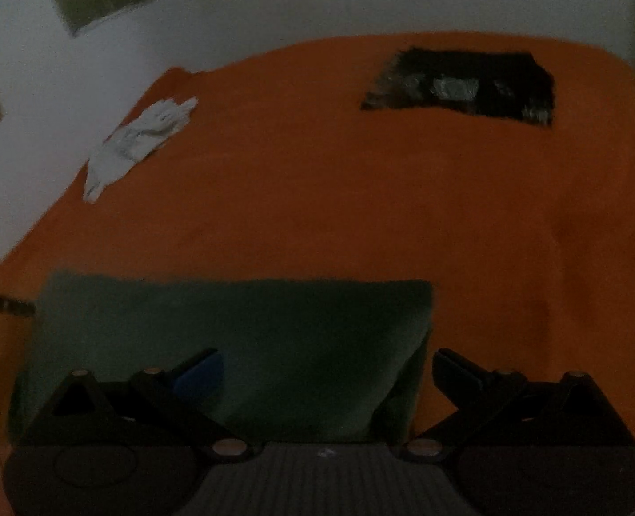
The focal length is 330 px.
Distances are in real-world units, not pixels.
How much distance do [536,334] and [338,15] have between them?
3.722ft

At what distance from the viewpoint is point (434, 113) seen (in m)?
0.45

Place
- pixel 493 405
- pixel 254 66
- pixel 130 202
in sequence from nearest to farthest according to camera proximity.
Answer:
pixel 493 405
pixel 130 202
pixel 254 66

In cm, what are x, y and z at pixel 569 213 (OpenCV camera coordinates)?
(27.1, -5.4, 28.1)

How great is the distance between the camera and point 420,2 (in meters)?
0.78

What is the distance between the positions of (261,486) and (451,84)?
0.59 meters

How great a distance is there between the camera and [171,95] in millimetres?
1025

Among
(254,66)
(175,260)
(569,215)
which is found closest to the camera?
(569,215)

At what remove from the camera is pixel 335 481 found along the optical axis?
4.6 cm

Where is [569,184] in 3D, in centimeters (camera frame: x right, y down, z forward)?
(29.4, -9.3, 30.1)

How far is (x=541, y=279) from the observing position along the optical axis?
0.827ft

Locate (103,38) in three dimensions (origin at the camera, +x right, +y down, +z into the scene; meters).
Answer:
(-0.779, -0.804, 0.810)

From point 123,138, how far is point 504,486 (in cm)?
100.1

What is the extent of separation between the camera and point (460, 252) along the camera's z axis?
0.29 metres

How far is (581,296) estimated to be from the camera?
0.748ft

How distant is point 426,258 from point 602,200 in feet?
0.77

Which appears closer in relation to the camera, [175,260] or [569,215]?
[569,215]

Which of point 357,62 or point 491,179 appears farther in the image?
point 357,62

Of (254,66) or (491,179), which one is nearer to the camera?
(491,179)

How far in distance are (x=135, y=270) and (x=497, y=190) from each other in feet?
1.60

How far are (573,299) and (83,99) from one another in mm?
1298

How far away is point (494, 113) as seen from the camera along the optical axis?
40.5cm

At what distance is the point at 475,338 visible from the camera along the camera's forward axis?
0.795ft
